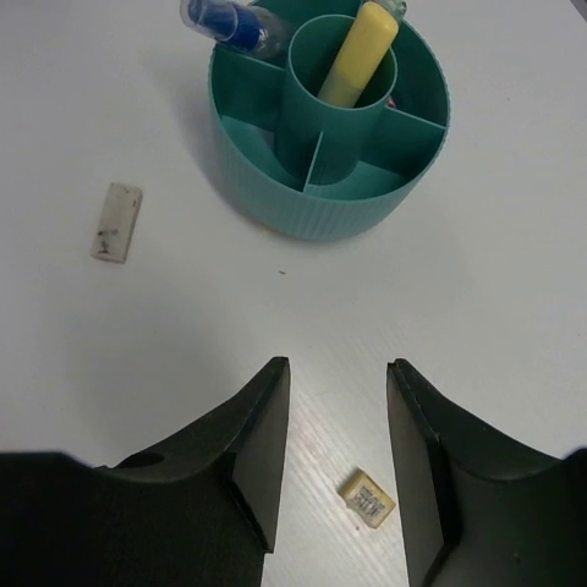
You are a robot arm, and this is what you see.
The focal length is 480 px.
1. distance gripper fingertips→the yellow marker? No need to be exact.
7 inches
